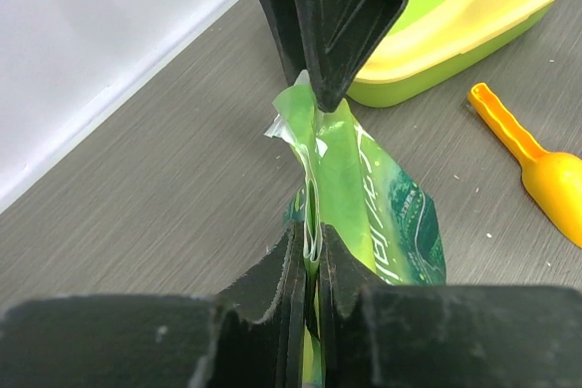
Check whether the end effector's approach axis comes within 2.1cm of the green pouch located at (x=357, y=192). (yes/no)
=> no
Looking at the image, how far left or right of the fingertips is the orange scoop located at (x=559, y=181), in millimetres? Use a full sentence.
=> Measured sideways from the fingers, the position of the orange scoop located at (x=559, y=181) is 249mm to the right.
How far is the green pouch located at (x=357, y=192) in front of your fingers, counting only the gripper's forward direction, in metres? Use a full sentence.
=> To be level with the green pouch located at (x=357, y=192), the gripper must still advance 0.053m.
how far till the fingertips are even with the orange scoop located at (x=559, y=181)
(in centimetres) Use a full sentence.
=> Ignoring sideways offset, the orange scoop located at (x=559, y=181) is ahead of the fingertips along the gripper's axis by 17.1cm.
